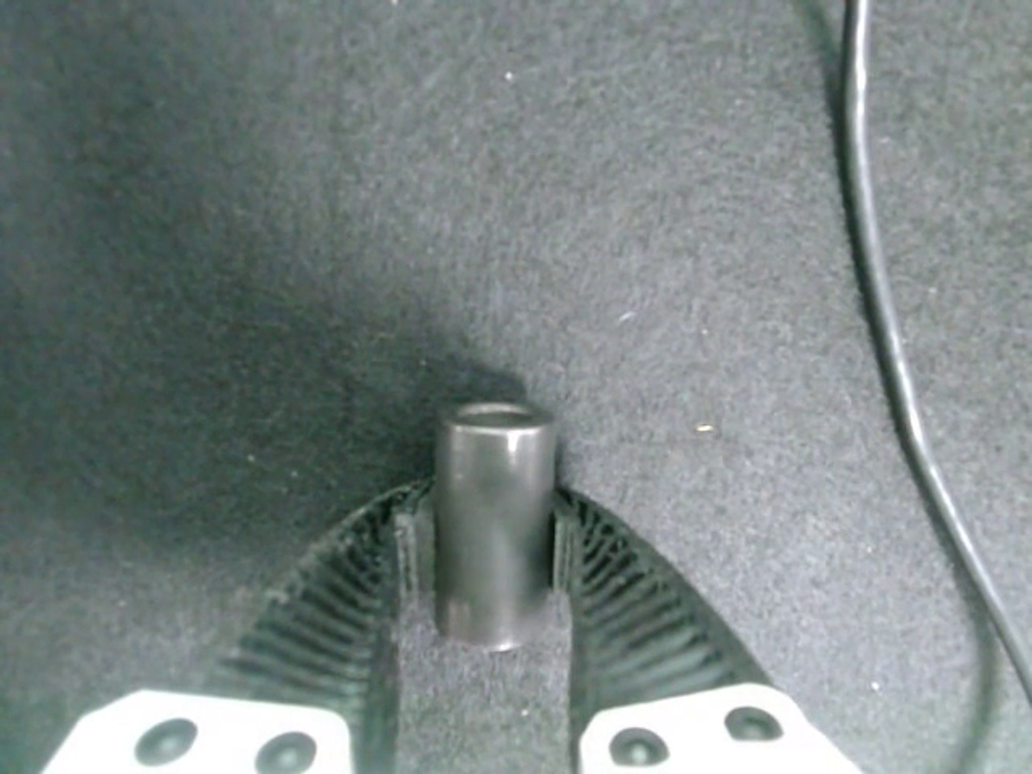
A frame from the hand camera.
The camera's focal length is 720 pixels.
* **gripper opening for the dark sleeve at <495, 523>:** 1.9 cm
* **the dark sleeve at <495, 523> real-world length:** 3.9 cm
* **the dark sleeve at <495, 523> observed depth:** 11.3 cm
